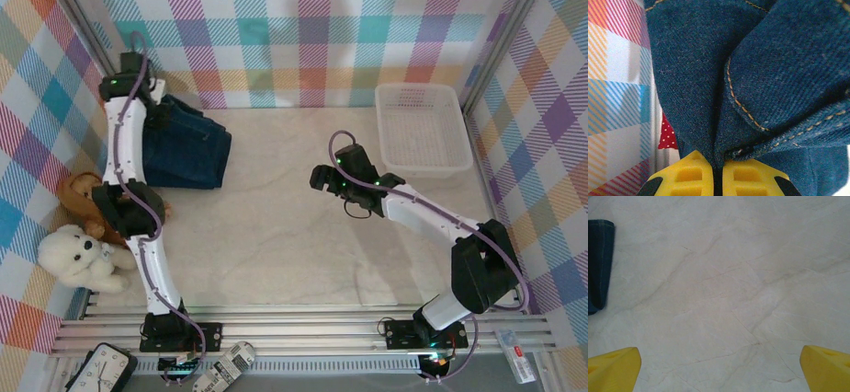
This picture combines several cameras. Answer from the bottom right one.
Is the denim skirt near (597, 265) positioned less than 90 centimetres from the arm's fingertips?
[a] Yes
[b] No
[a]
